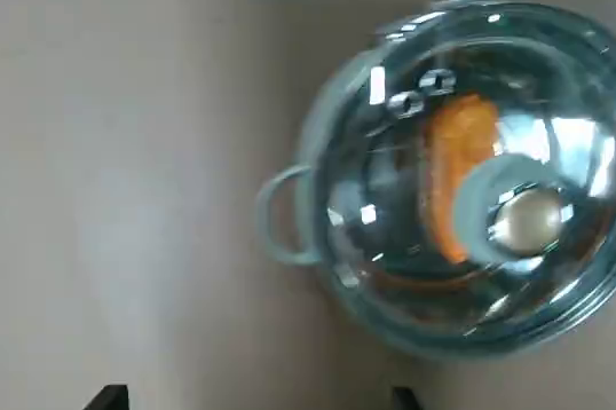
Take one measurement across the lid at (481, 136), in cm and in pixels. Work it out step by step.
True span ≈ 24.2 cm
Endpoints: (477, 352), (485, 2)
Apparent span = √((485 - 477)² + (352 - 2)²) = 350 px
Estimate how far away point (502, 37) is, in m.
0.285
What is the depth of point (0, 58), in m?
0.383
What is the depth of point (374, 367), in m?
0.484
